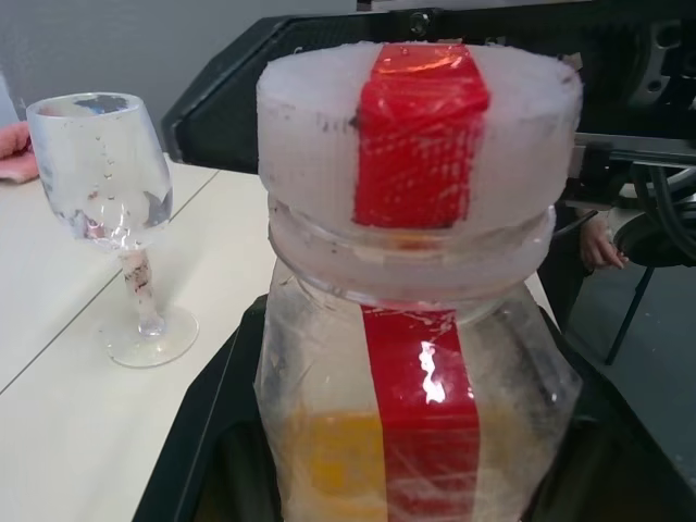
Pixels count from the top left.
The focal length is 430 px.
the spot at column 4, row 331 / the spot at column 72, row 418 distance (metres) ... 0.116
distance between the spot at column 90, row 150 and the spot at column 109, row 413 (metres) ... 0.164
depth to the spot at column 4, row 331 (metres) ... 0.326
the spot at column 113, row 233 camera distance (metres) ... 0.255
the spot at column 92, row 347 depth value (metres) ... 0.316
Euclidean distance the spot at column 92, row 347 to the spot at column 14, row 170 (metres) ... 0.369
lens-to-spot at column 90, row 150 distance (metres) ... 0.228
